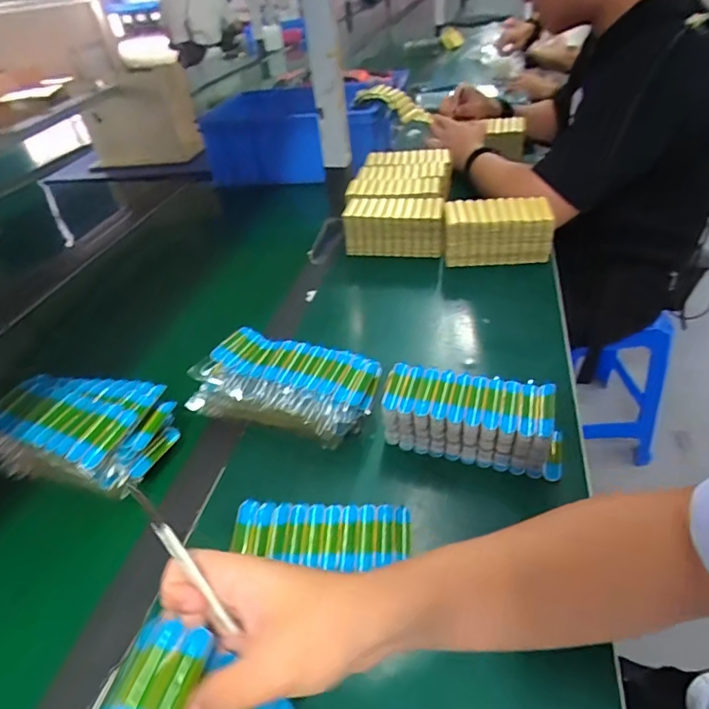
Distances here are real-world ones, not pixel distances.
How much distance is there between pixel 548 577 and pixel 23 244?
164.3cm

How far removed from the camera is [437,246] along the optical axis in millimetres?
807

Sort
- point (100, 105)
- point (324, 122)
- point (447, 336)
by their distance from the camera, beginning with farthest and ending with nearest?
point (100, 105) → point (324, 122) → point (447, 336)

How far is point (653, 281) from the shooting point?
1069 millimetres

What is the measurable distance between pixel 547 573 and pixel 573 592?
0.92 inches

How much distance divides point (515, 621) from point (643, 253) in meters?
0.92

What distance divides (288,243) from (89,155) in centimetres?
56.8

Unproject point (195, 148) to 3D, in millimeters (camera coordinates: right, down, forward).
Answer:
(-414, -535, 1303)

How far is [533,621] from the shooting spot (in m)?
0.30

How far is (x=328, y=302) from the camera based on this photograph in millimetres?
762

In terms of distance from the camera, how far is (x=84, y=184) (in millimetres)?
1352

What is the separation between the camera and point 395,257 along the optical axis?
83.4 cm

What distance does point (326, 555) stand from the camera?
0.42 metres

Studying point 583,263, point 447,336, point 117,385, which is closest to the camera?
point 117,385

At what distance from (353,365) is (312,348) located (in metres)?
0.05

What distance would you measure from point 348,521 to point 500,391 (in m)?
0.19

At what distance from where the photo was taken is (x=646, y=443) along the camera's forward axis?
1.33 metres

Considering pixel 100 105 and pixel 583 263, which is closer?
pixel 583 263

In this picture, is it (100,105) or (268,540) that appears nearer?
(268,540)

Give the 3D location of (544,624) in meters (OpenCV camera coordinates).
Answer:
(0.116, 0.165, 0.306)

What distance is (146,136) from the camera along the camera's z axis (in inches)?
50.88

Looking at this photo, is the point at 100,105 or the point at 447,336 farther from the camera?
the point at 100,105

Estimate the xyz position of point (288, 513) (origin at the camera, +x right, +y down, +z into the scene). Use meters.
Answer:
(-0.060, 0.145, 0.457)
